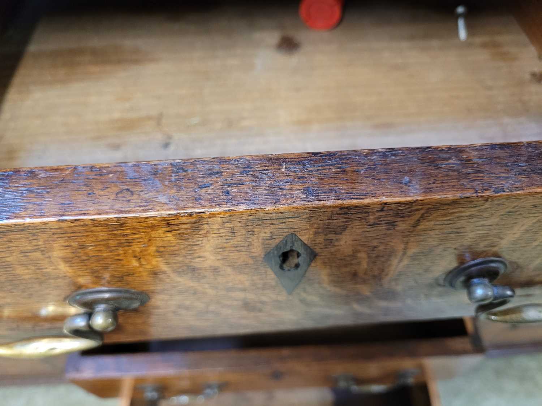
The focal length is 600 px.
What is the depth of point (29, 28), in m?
0.503
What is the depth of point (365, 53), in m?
0.477
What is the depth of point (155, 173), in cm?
33.9
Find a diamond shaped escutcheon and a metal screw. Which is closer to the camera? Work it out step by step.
Diamond shaped escutcheon: at (290, 261), depth ~ 36.9 cm
Metal screw: at (461, 22), depth ~ 49.5 cm
Depths: 36.9 < 49.5
Closer to the camera: diamond shaped escutcheon
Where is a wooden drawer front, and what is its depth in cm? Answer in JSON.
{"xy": [264, 365], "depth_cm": 51.8}
